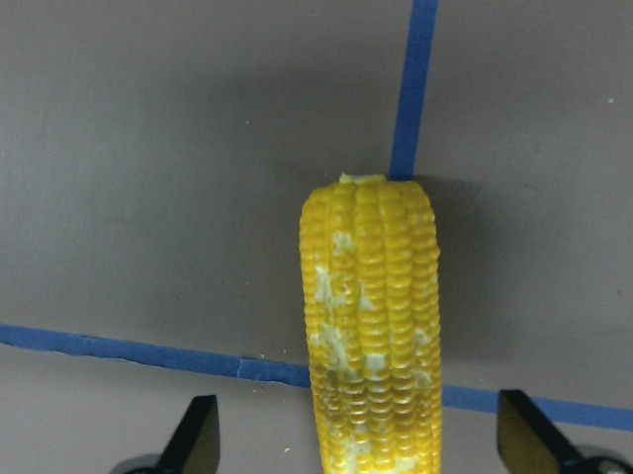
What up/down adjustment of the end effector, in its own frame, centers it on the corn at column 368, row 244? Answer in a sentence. In the tool frame, the up-or-down offset from the tool line to the corn is 2.3 in up.
